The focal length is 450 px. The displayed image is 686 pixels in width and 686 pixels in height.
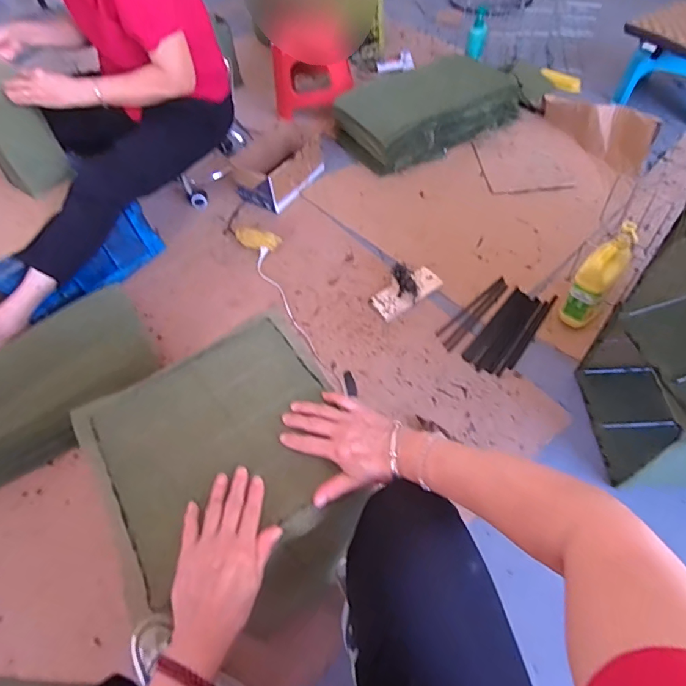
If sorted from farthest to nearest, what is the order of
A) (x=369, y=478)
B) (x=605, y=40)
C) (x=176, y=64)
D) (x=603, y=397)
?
(x=605, y=40) → (x=176, y=64) → (x=603, y=397) → (x=369, y=478)

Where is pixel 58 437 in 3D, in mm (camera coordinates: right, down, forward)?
(-613, 203, 1003)

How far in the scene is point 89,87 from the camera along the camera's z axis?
1.145 meters

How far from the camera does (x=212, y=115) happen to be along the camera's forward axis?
1.279m

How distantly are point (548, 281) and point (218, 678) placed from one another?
1.092m

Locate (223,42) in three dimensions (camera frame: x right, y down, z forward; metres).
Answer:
(-0.498, -1.264, 1.835)

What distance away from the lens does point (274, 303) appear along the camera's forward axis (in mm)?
1210

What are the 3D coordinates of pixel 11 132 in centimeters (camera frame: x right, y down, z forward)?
(-86.8, -55.5, 118.2)

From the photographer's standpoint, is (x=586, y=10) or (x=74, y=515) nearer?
(x=74, y=515)

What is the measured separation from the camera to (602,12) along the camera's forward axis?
1.686 m

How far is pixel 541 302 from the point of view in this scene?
1.116 meters

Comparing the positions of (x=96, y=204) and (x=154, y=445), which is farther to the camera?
(x=96, y=204)

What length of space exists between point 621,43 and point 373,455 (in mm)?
2034

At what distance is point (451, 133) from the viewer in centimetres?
146.0

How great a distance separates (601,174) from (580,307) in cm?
61.9

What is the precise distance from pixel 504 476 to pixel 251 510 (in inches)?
10.77

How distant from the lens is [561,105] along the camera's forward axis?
1481 millimetres

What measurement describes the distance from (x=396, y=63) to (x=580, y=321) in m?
1.469

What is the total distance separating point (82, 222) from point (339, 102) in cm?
92.1

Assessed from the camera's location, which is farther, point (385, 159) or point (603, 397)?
point (385, 159)

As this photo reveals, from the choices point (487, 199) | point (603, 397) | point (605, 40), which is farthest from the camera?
point (605, 40)

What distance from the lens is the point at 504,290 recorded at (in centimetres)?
115.9

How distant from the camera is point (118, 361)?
1004mm
